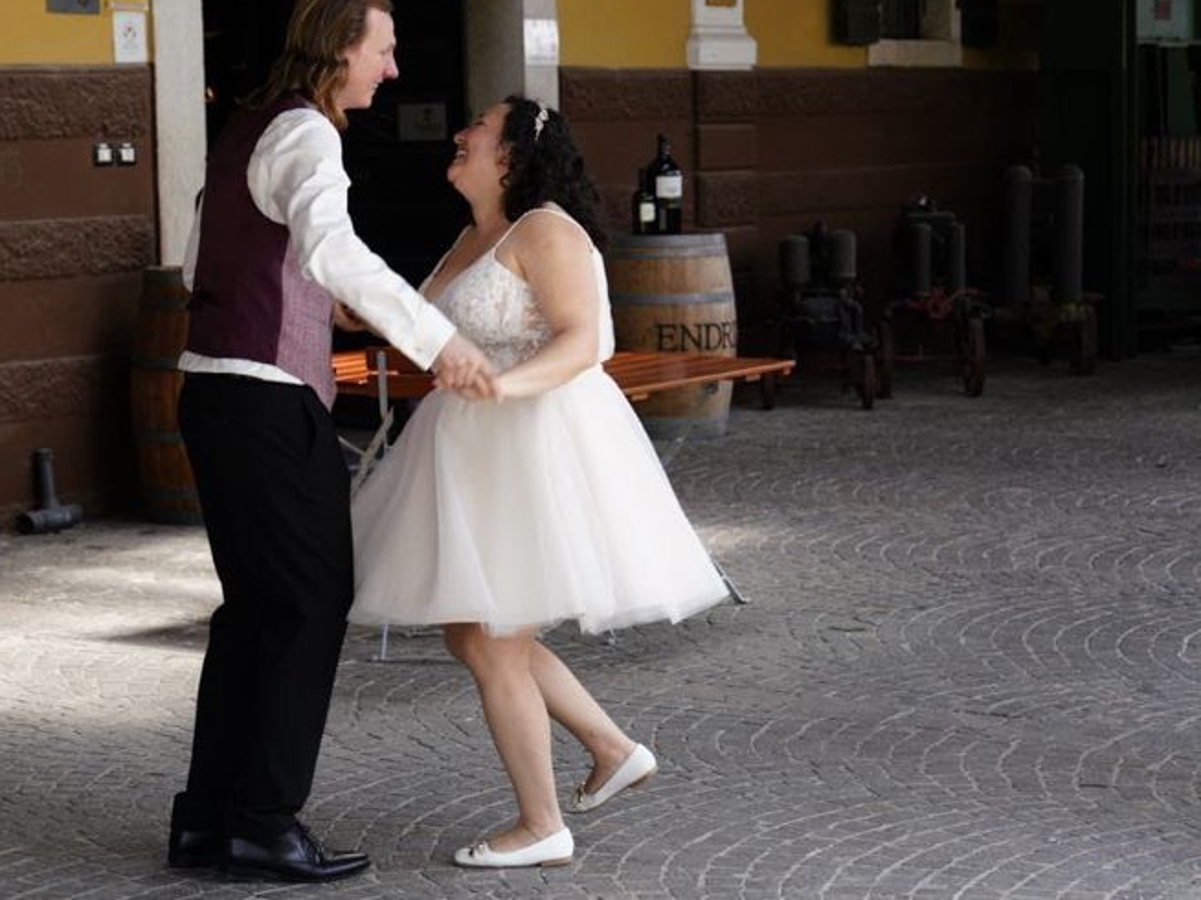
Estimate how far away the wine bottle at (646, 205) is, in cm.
1219.5
